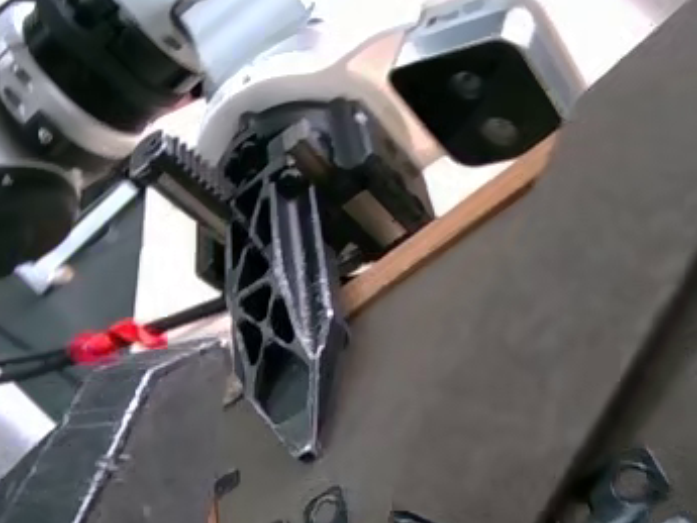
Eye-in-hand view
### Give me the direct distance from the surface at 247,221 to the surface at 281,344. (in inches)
About 1.4 inches apart.

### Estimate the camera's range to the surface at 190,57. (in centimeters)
Maybe 26.0 centimeters.

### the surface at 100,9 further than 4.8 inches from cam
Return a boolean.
true

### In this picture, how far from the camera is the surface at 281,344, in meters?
Close to 0.170 meters.

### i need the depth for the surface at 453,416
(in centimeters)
Roughly 13.7 centimeters from the viewpoint.

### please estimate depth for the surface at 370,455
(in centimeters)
15.1 centimeters from the camera.

